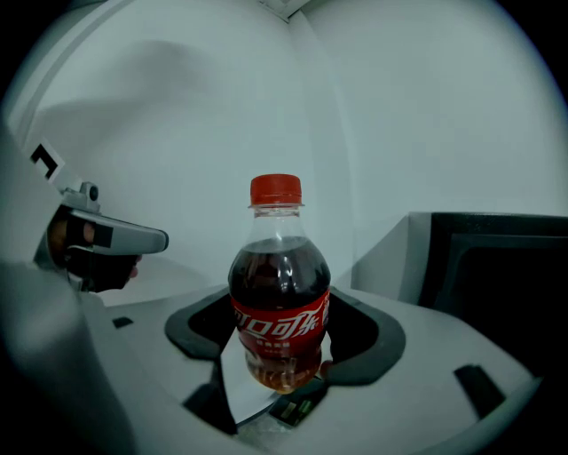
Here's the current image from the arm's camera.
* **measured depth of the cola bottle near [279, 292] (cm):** 5.6
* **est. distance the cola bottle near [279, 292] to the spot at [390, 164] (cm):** 51.3
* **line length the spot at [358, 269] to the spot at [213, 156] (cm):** 60.3
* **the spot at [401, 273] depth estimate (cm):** 35.5
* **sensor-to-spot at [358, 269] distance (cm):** 47.4
